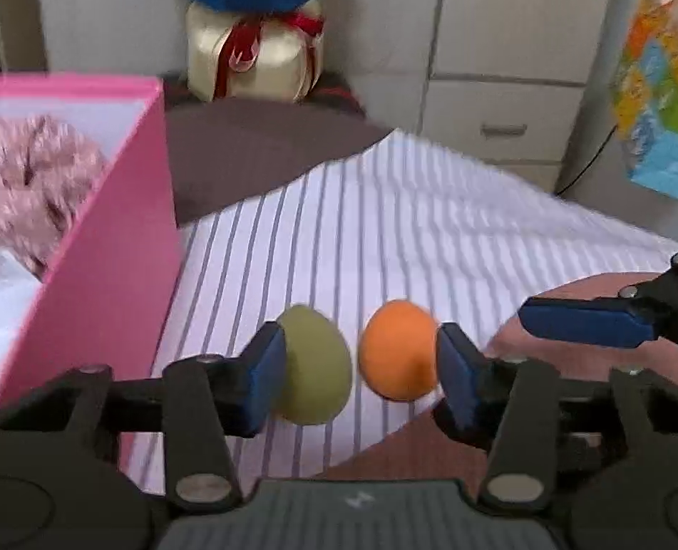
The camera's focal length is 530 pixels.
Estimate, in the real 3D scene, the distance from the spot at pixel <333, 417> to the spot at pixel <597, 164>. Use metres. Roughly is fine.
0.98 metres
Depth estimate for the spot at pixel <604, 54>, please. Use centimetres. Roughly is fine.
91 centimetres
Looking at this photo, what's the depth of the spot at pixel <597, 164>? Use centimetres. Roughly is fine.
100 centimetres
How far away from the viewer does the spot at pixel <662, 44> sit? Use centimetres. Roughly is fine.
58 centimetres
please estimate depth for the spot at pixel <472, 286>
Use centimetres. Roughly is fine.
29 centimetres
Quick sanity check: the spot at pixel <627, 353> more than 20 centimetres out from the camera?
yep
